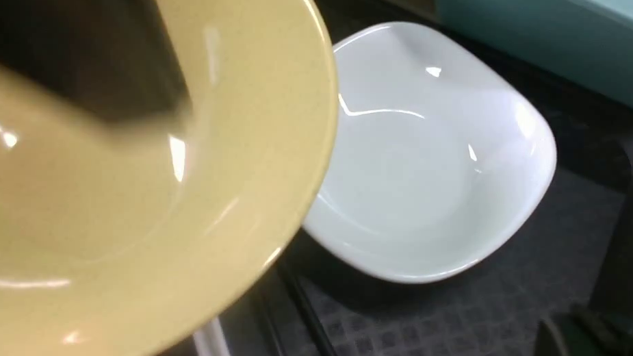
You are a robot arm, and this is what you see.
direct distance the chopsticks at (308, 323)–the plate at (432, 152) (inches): 4
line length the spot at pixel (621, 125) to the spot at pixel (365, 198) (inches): 6
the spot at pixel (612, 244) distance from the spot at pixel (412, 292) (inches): 4
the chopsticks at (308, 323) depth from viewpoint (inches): 11
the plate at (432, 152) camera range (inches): 12
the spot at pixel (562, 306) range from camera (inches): 11
